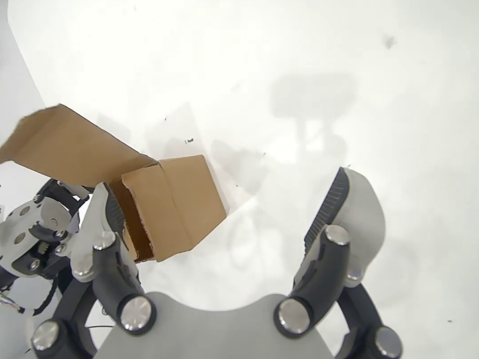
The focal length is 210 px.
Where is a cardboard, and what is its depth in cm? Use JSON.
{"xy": [170, 203], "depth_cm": 17.4}
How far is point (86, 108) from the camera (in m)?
0.311
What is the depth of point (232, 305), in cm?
26.1
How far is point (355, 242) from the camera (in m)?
0.072
